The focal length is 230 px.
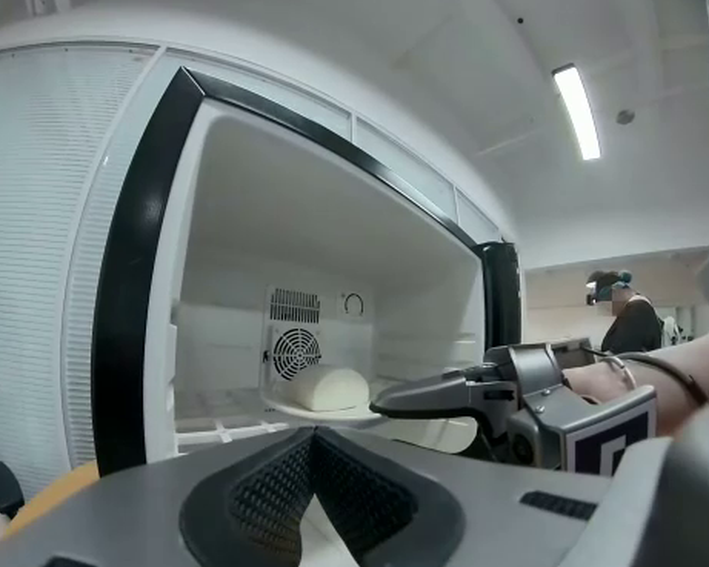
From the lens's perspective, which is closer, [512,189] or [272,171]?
[272,171]

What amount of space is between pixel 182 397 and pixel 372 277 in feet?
1.098

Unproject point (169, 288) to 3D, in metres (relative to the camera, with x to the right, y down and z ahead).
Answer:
(-0.072, 0.000, 0.074)

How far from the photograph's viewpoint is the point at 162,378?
65 millimetres

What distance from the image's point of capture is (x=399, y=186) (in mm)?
199

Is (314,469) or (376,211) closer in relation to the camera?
(314,469)

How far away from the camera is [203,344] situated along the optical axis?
0.773 feet

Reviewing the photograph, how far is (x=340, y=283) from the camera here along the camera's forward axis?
40.3 centimetres

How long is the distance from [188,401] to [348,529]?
19.4cm

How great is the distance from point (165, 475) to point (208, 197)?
177 millimetres

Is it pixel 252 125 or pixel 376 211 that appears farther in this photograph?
pixel 376 211

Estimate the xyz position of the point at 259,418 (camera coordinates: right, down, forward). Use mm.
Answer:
(-74, 108, 155)

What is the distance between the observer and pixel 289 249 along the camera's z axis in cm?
28.2

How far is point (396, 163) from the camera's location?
1.447 metres

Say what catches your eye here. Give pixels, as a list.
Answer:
- person (623, 314)

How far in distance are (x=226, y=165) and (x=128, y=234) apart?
0.282ft

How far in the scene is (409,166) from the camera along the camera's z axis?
5.068 ft

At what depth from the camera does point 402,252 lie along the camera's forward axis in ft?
0.980
